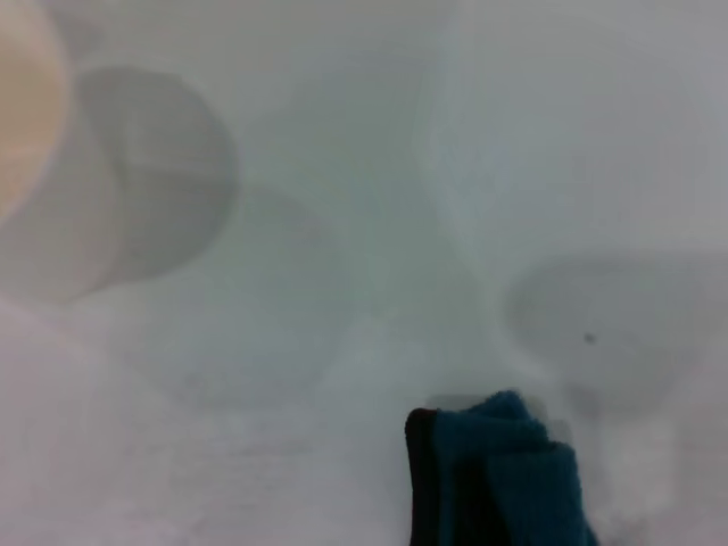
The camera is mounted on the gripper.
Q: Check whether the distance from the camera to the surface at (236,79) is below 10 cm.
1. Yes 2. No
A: 2. No
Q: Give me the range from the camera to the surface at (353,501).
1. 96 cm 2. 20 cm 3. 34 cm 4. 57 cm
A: 2. 20 cm
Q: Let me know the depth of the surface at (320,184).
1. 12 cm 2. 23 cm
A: 2. 23 cm
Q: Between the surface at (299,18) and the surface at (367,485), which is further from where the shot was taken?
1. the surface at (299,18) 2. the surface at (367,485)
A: 1. the surface at (299,18)
